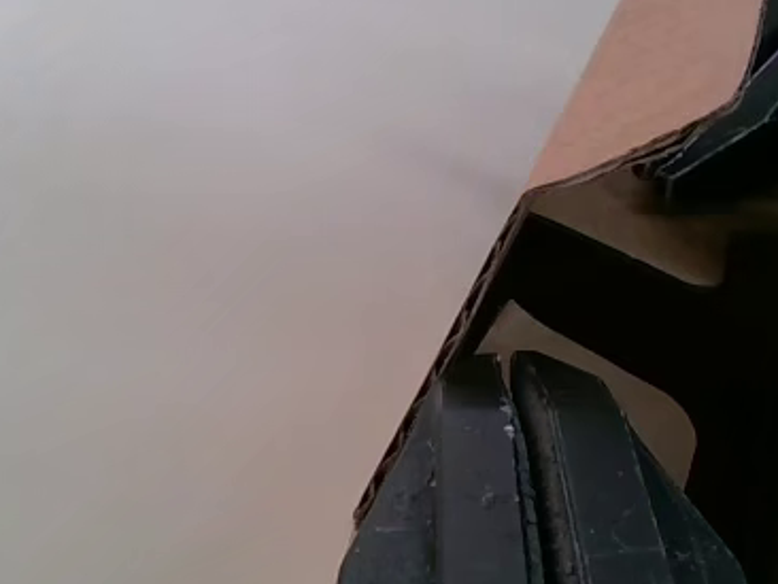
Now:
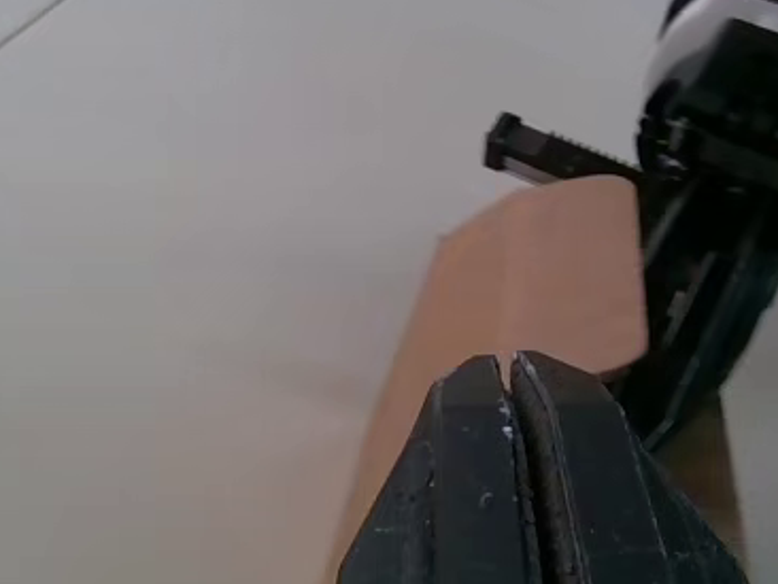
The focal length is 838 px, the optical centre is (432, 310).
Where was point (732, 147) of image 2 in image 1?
moved
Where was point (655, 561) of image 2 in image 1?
on the gripper
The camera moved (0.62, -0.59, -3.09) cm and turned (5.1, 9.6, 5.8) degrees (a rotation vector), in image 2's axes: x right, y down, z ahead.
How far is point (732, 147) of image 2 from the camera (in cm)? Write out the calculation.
Same point in image 1: it moved, so can't triangulate
Depth: about 16.3 cm
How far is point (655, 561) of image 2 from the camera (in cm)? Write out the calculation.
Same point in image 1: it moves with the camera, so can't triangulate
Depth: about 6.2 cm
